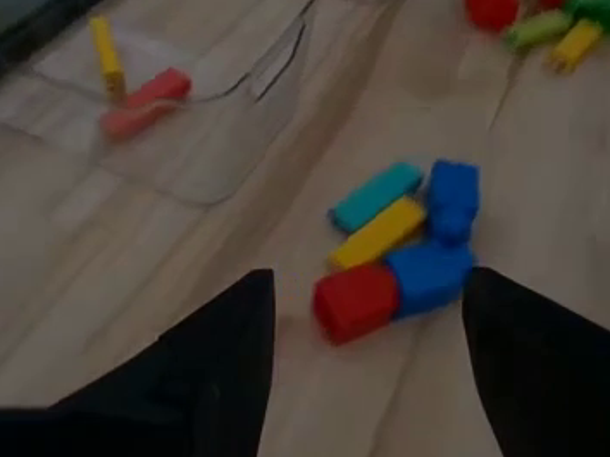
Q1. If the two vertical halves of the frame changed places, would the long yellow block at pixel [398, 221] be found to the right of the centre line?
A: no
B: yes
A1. A: no

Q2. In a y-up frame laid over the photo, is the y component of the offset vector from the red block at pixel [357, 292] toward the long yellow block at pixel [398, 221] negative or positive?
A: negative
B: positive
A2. B: positive

